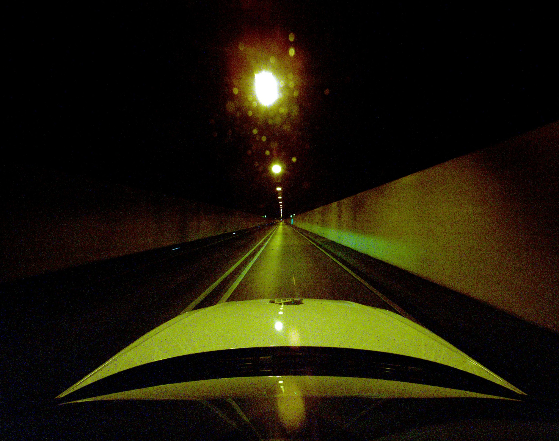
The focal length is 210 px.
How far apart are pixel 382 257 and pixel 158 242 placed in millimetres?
9961

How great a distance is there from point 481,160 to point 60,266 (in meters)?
10.1

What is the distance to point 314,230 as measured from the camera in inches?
886

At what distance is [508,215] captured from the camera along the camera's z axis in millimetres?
3150

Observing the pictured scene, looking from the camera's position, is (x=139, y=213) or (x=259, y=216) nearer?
(x=139, y=213)

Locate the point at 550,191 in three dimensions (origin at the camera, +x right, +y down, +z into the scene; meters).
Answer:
(3.40, -0.35, 2.66)

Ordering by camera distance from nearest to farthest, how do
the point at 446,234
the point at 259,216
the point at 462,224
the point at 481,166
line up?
the point at 481,166 < the point at 462,224 < the point at 446,234 < the point at 259,216

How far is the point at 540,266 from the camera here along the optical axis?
2.74 m

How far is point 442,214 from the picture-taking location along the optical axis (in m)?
4.47

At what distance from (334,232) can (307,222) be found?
48.7ft

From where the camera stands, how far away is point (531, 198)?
9.41 feet

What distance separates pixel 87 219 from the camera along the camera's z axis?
6.56 m

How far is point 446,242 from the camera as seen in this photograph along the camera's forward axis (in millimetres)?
4342

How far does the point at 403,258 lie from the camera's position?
5841 mm

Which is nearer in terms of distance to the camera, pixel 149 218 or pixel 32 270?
pixel 32 270

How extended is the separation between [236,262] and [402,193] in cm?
582

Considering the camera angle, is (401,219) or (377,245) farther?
(377,245)

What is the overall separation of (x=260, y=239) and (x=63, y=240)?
454 inches

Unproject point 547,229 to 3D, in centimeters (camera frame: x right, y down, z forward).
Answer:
(339, 13, 268)

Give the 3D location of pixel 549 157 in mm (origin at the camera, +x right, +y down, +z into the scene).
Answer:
(3393, -785, 2670)

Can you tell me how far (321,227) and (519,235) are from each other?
51.3 feet

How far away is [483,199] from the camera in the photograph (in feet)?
11.7

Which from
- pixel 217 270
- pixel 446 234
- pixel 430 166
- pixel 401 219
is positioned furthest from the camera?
pixel 217 270
